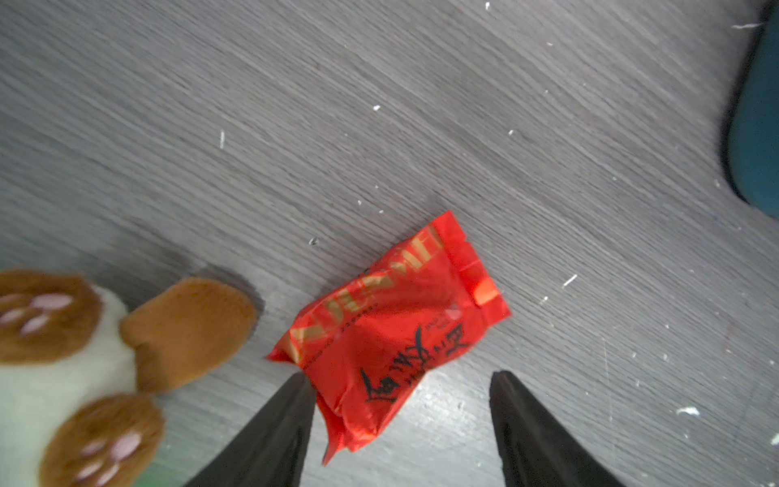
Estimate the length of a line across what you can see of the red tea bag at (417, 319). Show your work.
Real size ≈ 8.0 cm
Opposite edges: (316, 389), (487, 273)
Apparent size = √((487 − 316)² + (389 − 273)²) = 207 px
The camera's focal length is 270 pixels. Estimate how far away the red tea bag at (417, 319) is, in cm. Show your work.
Depth = focal length × real size ÷ apparent size = 270 × 8.0 ÷ 207 = 10.4 cm
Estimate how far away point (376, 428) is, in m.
0.100
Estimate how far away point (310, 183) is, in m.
0.125
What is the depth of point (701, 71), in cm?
15.3
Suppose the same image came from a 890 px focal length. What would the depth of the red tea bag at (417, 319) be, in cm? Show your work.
Depth = focal length × real size ÷ apparent size = 890 × 8.0 ÷ 207 = 34.4 cm
